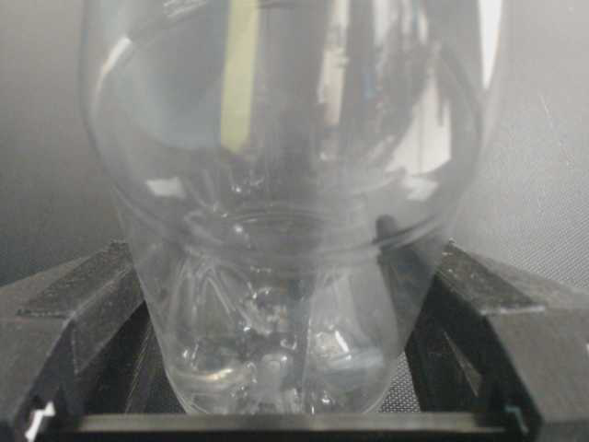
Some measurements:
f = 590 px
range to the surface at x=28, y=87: 22 centimeters
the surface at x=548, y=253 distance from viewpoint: 18 centimeters
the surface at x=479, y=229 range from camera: 19 centimeters
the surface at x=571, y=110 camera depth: 22 centimeters
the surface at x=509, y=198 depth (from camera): 20 centimeters
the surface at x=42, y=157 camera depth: 20 centimeters
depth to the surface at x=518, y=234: 19 centimeters
